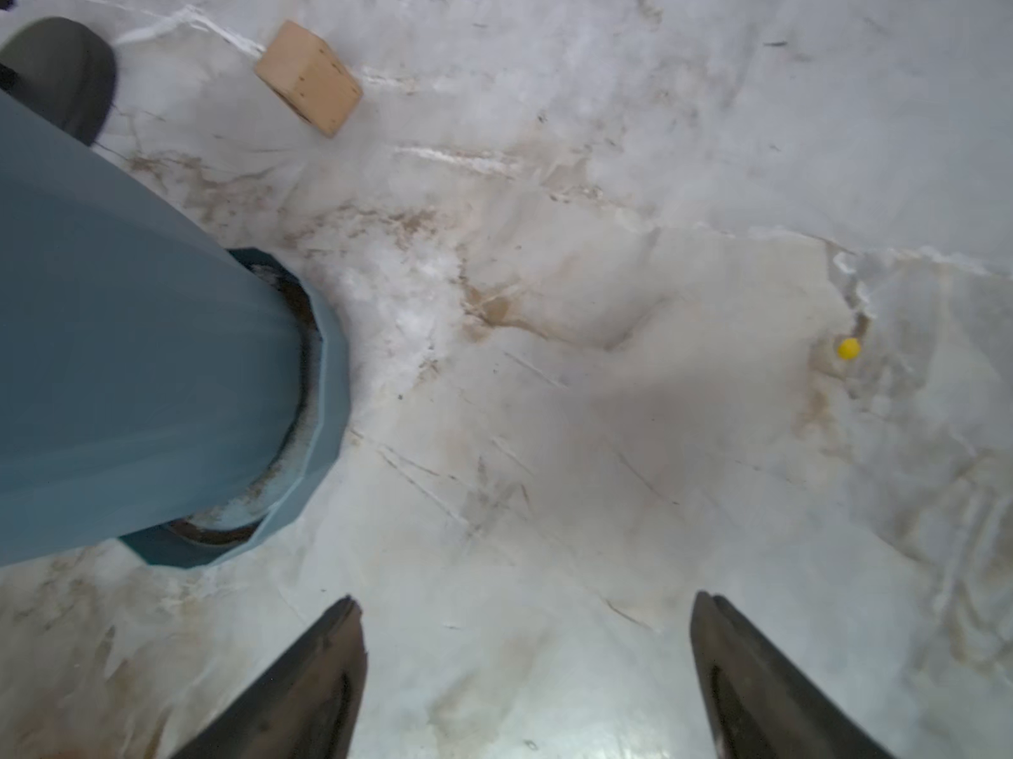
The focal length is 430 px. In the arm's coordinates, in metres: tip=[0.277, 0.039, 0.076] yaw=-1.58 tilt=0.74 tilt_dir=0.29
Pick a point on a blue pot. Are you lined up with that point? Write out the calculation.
Blue pot: at (96, 361)
Going straight down, the gripper lands at: (580, 567)
Gap right in the picture ≈ -0.109 m
Gap up in the picture ≈ 0.054 m
Picture right, in the arm's axes = (cos(yaw), sin(yaw)) = (cos(-1.58), sin(-1.58)) = (-0.009, -1.000)
Picture up, in the arm's axes = (-sin(yaw), cos(yaw)) = (1.000, -0.009)
Move = gap right × picture right + gap up × picture up = -0.109 × (-0.009, -1.000) + 0.054 × (1.000, -0.009) = (0.055, 0.109) m
Target = tip + move = (0.277, 0.039) + (0.055, 0.109) = (0.332, 0.148) m
Length of the move = √(0.055² + 0.109²) = 0.122 m
Lined up (within 0.02 m)? 0.122 ≥ 0.02, so no
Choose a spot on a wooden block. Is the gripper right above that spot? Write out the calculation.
Wooden block: at (309, 76)
Going straight down, the gripper lands at: (580, 567)
Gap right in the picture ≈ -0.120 m
Gap up in the picture ≈ 0.199 m
Picture right, in the arm's axes = (cos(yaw), sin(yaw)) = (cos(-1.58), sin(-1.58)) = (-0.009, -1.000)
Picture up, in the arm's axes = (-sin(yaw), cos(yaw)) = (1.000, -0.009)
Move = gap right × picture right + gap up × picture up = -0.120 × (-0.009, -1.000) + 0.199 × (1.000, -0.009) = (0.200, 0.118) m
Target = tip + move = (0.277, 0.039) + (0.200, 0.118) = (0.477, 0.157) m
Length of the move = √(0.200² + 0.118²) = 0.232 m
Lined up (within 0.02 m)? 0.232 ≥ 0.02, so no
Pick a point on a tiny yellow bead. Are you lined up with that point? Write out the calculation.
Tiny yellow bead: at (848, 347)
Going straight down, the gripper lands at: (580, 567)
Gap right in the picture ≈ 0.092 m
Gap up in the picture ≈ 0.070 m
Picture right, in the arm's axes = (cos(yaw), sin(yaw)) = (cos(-1.58), sin(-1.58)) = (-0.009, -1.000)
Picture up, in the arm's axes = (-sin(yaw), cos(yaw)) = (1.000, -0.009)
Move = gap right × picture right + gap up × picture up = 0.092 × (-0.009, -1.000) + 0.070 × (1.000, -0.009) = (0.069, -0.093) m
Target = tip + move = (0.277, 0.039) + (0.069, -0.093) = (0.346, -0.054) m
Length of the move = √(0.069² + (-0.093)²) = 0.116 m
Lined up (within 0.02 m)? 0.116 ≥ 0.02, so no
